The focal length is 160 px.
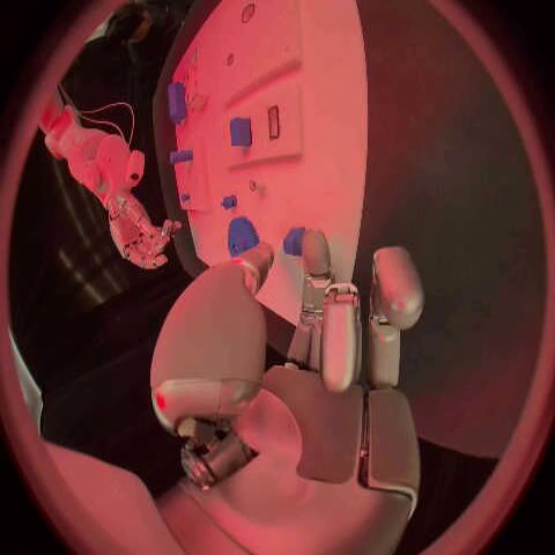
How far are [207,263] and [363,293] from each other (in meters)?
0.330

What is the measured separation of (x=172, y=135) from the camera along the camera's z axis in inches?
11.18

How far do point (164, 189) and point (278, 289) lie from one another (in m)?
0.548

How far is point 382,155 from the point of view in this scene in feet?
0.270

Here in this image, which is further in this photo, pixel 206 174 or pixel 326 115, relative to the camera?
pixel 206 174

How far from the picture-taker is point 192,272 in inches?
19.17

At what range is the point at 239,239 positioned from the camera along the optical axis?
0.658ft

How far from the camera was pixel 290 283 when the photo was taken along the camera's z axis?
0.625 feet

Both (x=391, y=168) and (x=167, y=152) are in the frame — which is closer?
(x=391, y=168)

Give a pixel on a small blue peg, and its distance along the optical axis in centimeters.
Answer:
[295,242], 14.2 centimeters

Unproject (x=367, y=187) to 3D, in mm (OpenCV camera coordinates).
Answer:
(66, -53, 98)

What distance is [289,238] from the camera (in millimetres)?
144

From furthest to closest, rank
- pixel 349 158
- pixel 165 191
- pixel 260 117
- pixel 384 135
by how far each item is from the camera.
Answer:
pixel 165 191 → pixel 260 117 → pixel 349 158 → pixel 384 135

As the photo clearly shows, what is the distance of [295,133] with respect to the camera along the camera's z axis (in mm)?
111

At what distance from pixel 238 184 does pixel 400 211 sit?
17.9cm

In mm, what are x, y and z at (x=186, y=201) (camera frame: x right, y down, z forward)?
(-192, -127, 282)

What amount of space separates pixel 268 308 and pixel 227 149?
19.2 centimetres

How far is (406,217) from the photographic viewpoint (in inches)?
3.39
